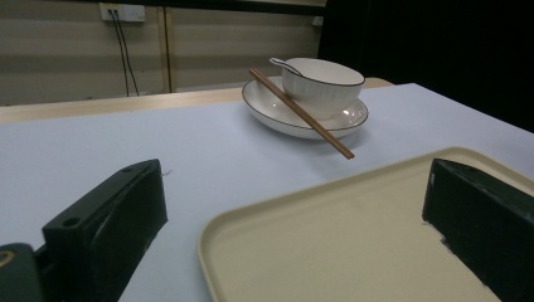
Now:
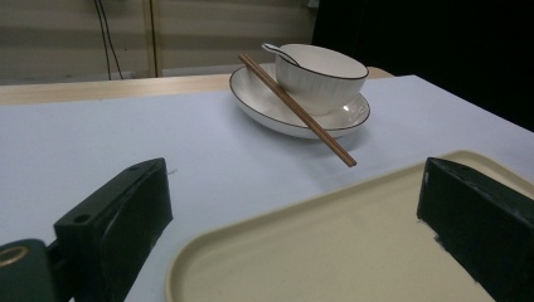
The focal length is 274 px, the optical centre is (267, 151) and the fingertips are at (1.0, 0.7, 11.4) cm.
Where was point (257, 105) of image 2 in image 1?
[267, 111]
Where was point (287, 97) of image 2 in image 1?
[293, 104]
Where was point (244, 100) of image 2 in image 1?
[255, 107]
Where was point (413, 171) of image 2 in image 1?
[410, 165]
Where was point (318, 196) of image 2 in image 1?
[318, 185]
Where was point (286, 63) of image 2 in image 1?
[291, 74]
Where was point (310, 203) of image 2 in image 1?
[314, 189]
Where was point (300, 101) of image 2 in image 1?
[305, 107]
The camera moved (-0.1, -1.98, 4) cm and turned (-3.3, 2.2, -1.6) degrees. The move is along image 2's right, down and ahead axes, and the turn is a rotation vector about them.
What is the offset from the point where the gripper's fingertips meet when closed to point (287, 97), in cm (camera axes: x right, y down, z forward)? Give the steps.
Match in image 1: (293, 104)
Lens distortion: small
With the camera's turn undone = (293, 104) rotated by (3.3, -2.2, 1.6) degrees = (284, 88)
Disparity in y = 88 − 97 = -9 px, too small to triangulate
Depth ≈ 31.1 cm
Right of the camera = (x − centre x) × depth ÷ focal length = (287 − 267) × 31.1 ÷ 274 = 2.3 cm
Down from the camera = (y − centre y) × depth ÷ focal length = (97 − 151) × 31.1 ÷ 274 = -6.1 cm
From the fingertips = (right, down, depth) − fingertips = (2.3, -6.1, 31.1) − (1.0, 0.7, 11.4) = (1.3, -6.8, 19.7) cm
Between the fingers? no
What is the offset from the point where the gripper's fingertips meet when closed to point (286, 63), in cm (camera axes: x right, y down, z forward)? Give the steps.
Match in image 1: (291, 74)
Lens distortion: small
With the camera's turn undone = (291, 74) rotated by (3.3, -2.2, 1.6) degrees = (283, 57)
Disparity in y = 57 − 63 = -6 px, too small to triangulate
Depth ≈ 30.3 cm
Right of the camera = (x − centre x) × depth ÷ focal length = (286 − 267) × 30.3 ÷ 274 = 2.1 cm
Down from the camera = (y − centre y) × depth ÷ focal length = (63 − 151) × 30.3 ÷ 274 = -9.7 cm
From the fingertips = (right, down, depth) − fingertips = (2.1, -9.7, 30.3) − (1.0, 0.7, 11.4) = (1.1, -10.4, 18.9) cm
Between the fingers? no
